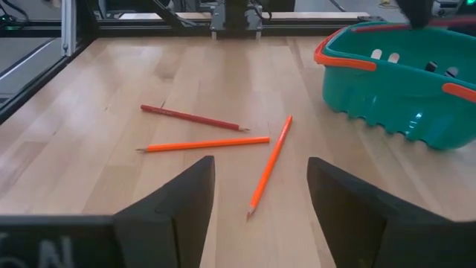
### To slide the orange pencil @ (268, 170) away from the red pencil @ (190, 117), which way do I push it, left or right, from the camera's view?
right

### Quick one: tapping the red pencil @ (190, 117) to move it nearer the orange pencil @ (268, 170). left or right side, as seen in the image?
left

